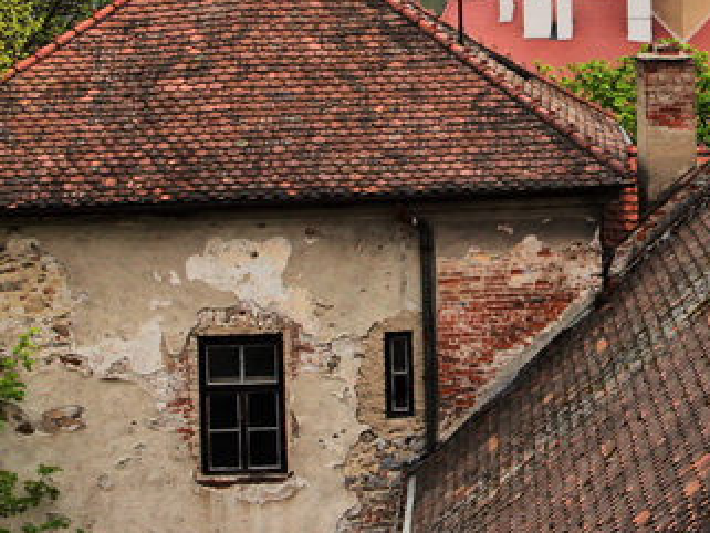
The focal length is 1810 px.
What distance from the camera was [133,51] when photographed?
1663cm

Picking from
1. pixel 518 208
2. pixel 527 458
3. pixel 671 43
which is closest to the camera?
pixel 527 458

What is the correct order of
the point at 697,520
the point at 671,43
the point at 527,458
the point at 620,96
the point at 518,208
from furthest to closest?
the point at 620,96 → the point at 671,43 → the point at 518,208 → the point at 527,458 → the point at 697,520

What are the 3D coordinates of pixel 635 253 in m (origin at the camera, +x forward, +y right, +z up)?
(16.60, 2.60, 0.12)

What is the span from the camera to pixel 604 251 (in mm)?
16402

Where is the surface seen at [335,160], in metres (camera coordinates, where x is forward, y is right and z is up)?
(15.69, -0.17, 0.92)

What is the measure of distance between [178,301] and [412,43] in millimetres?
3144

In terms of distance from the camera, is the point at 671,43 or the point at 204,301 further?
the point at 671,43

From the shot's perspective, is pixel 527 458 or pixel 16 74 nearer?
pixel 527 458

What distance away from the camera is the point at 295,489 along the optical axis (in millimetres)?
16258

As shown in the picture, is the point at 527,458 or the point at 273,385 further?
the point at 273,385

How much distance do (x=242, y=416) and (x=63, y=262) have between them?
2092 millimetres

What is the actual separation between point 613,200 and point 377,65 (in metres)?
2.49

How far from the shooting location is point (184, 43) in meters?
16.6

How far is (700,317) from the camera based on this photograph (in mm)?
13236

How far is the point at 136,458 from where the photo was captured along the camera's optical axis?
53.5 feet

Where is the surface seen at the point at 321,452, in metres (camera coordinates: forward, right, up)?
(16.26, -0.29, -1.65)

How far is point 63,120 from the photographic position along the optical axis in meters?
16.2

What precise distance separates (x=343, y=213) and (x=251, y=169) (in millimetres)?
907

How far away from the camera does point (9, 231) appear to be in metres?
16.1

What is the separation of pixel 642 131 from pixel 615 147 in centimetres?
111

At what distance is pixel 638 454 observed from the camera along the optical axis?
11505mm

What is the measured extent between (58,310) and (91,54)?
2.37 m
